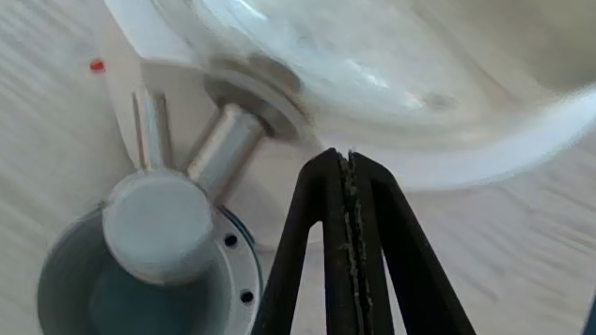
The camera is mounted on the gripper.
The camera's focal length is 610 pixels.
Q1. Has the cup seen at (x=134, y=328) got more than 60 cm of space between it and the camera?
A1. no

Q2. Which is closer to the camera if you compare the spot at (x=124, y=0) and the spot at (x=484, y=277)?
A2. spot at (x=124, y=0)

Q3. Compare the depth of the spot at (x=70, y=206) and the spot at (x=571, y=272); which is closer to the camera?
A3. spot at (x=70, y=206)

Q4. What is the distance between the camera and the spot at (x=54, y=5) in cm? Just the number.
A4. 41.3

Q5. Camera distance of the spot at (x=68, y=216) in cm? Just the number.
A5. 38.3

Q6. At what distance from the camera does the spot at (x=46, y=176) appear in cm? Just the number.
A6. 38.6

